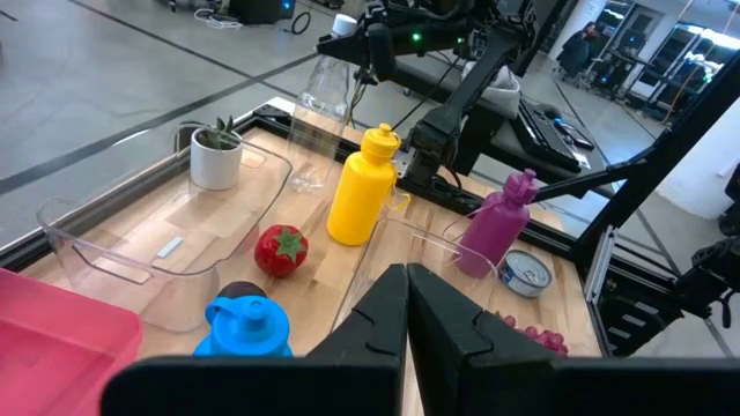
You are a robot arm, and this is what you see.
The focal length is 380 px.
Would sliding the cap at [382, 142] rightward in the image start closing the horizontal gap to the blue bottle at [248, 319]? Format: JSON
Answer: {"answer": "no"}
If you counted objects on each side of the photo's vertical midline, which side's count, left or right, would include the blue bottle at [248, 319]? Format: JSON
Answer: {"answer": "left"}
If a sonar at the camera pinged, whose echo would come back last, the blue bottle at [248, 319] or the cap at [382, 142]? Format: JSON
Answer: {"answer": "the cap"}
